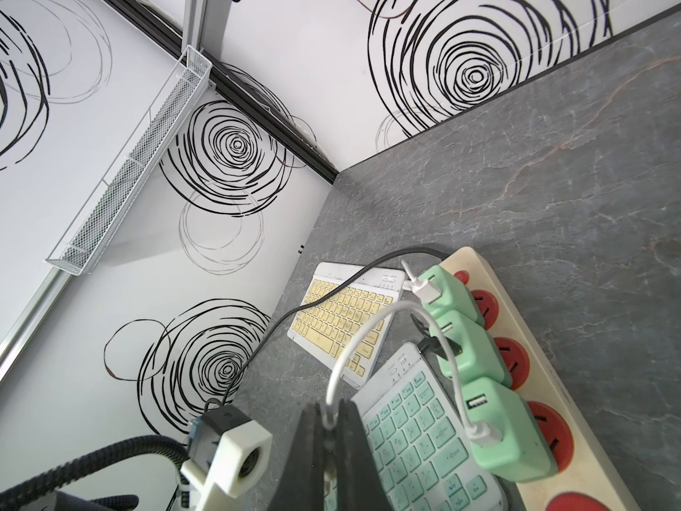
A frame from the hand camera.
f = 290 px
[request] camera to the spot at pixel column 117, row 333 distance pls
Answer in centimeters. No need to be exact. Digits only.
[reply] 56
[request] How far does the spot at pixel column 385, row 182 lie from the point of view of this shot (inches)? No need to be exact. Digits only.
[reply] 21
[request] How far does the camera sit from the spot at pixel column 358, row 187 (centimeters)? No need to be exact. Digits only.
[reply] 62
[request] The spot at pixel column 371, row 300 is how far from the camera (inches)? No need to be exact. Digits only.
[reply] 16
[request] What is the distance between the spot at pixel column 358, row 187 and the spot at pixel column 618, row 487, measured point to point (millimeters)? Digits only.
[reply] 539
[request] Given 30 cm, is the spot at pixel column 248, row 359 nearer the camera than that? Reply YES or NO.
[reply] NO
